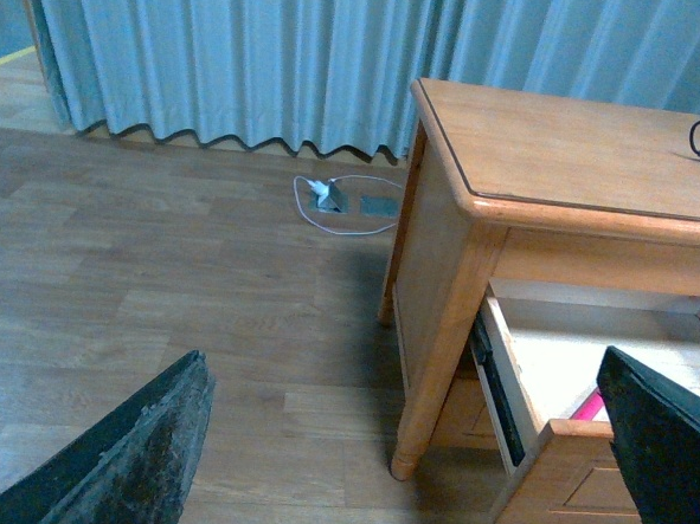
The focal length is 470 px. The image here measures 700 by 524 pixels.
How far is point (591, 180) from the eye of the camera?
48.8 cm

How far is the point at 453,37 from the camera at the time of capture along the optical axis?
1.586 meters

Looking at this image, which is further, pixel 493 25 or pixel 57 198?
pixel 493 25

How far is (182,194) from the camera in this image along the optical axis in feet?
4.636

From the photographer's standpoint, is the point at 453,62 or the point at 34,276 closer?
the point at 34,276

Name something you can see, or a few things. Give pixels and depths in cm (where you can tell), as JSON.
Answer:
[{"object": "marker", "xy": [590, 405]}, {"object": "wood floor", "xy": [154, 293], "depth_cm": 104.0}]

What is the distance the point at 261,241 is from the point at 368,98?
2.477 ft

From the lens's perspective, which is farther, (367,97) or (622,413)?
(367,97)

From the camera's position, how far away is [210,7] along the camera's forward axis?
4.852ft

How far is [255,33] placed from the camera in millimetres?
1529

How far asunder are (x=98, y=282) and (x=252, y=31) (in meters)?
0.944

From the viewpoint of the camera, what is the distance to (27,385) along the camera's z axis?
31.90 inches

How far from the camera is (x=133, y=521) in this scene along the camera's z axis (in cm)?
7.1

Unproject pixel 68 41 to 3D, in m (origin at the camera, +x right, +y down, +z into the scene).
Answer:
(-0.879, -0.687, 1.489)

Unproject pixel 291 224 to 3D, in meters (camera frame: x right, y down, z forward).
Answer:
(-0.164, -0.106, 1.346)

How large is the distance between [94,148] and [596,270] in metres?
1.625

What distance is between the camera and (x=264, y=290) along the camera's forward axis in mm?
1095

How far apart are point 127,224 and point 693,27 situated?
184.5 centimetres
